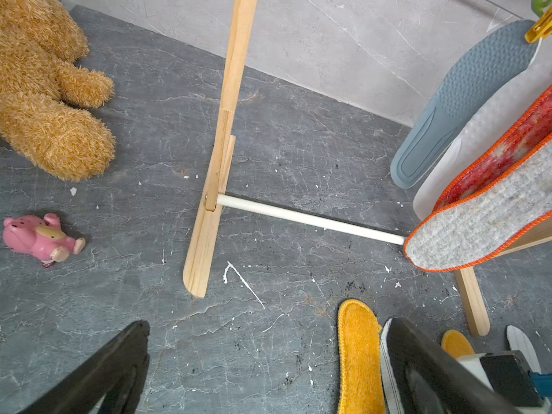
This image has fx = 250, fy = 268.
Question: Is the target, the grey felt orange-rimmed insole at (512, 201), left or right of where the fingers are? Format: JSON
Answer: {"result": "right"}

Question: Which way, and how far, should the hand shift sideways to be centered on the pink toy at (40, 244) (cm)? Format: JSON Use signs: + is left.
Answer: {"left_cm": 21.9}

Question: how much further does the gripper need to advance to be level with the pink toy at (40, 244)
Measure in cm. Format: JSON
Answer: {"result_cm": 12.9}

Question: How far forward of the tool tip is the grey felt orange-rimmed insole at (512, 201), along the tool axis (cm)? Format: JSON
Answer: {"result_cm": 16.6}

